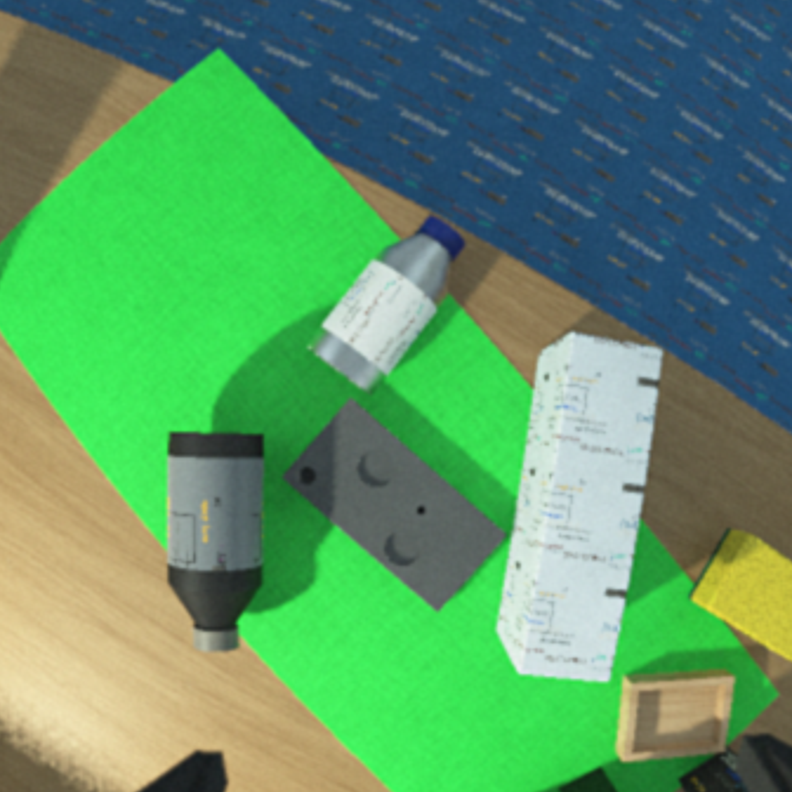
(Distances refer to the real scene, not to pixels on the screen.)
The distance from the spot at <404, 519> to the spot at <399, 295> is 5.5in.
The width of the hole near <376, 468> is 0.9in.
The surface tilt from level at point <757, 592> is 0 deg.
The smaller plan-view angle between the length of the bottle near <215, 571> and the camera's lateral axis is 88 deg.
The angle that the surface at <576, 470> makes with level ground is 0 deg.
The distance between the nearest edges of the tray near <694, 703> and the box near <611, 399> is 1.9in.
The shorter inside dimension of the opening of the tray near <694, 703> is 1.9in.
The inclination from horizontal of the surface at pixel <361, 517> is 0 deg.
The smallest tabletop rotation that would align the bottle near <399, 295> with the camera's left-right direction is 53 deg.
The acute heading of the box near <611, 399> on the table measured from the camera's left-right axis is 81 deg.
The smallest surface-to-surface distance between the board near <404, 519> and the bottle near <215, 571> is 0.5in.
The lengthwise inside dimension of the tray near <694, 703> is 2.6in.
